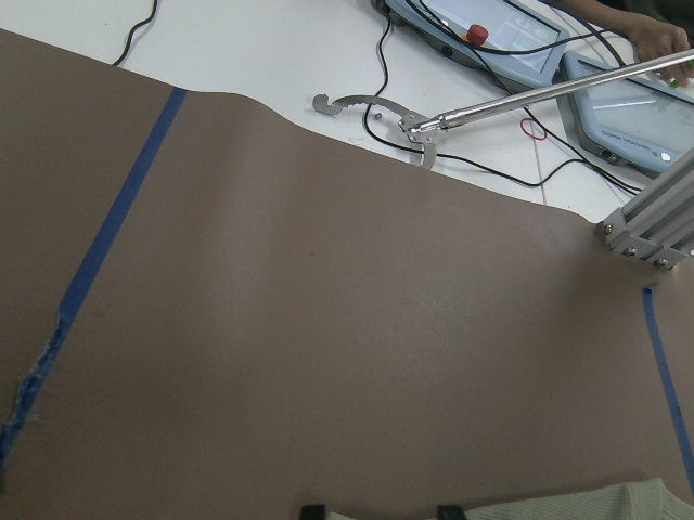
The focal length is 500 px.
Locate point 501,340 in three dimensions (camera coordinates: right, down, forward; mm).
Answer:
(104, 53, 342)

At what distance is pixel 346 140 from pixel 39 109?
1.034 ft

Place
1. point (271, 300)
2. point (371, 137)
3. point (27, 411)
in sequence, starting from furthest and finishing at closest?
point (371, 137) > point (271, 300) > point (27, 411)

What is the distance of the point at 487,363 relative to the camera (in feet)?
1.08

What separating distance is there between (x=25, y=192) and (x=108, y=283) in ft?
0.25

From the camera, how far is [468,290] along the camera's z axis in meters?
0.36

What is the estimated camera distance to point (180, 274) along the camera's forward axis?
293 millimetres

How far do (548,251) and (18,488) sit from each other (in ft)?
1.22

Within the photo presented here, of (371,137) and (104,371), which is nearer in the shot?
(104,371)

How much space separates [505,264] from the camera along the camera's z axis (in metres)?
0.38

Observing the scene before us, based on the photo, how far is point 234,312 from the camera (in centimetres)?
29.1

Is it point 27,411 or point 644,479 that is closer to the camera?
point 27,411

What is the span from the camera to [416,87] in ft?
2.20

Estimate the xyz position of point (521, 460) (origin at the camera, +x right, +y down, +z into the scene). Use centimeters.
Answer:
(10.2, 11.7, 29.7)

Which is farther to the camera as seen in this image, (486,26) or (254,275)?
(486,26)

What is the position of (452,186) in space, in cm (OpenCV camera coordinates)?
(8.6, -6.3, 41.4)

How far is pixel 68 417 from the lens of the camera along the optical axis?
0.770 feet

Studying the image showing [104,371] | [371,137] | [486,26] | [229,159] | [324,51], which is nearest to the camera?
[104,371]

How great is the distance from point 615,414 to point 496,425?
9.6 cm

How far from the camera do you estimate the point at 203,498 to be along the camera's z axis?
0.767 feet

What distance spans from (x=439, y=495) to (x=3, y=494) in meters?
0.20

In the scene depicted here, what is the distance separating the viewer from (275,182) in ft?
1.17

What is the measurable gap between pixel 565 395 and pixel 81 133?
0.36 metres
